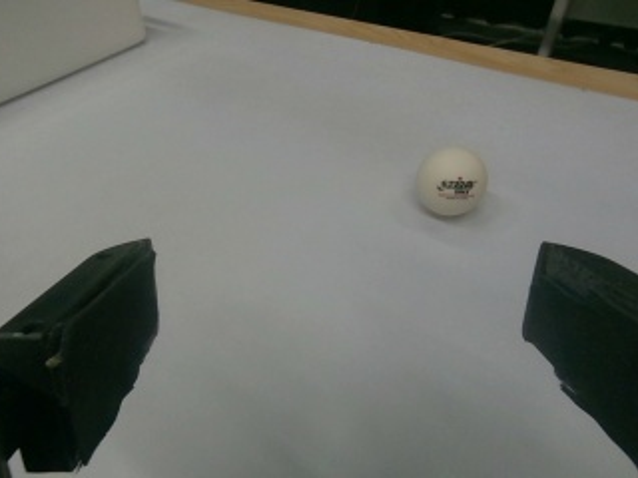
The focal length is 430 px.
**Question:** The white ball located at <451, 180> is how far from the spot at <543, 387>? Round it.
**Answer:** Roughly 11 cm.

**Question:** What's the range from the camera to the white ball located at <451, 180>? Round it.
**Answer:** Looks like 24 cm.

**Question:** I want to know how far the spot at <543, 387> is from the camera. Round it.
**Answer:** That's 19 cm.

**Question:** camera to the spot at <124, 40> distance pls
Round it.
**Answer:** That's 45 cm.

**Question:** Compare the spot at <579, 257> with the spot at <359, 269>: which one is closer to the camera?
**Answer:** The closer one is the spot at <579, 257>.

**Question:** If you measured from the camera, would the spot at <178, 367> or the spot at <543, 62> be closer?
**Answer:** The closer one is the spot at <178, 367>.

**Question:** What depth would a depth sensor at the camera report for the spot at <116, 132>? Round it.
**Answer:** The spot at <116, 132> sits about 35 cm away.

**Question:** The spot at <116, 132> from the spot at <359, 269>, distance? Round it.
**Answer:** I get 24 cm.

